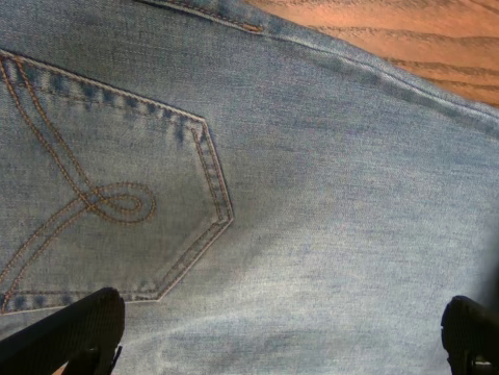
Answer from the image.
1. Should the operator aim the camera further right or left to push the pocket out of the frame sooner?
right
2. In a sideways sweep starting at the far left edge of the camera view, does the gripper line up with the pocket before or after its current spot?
before
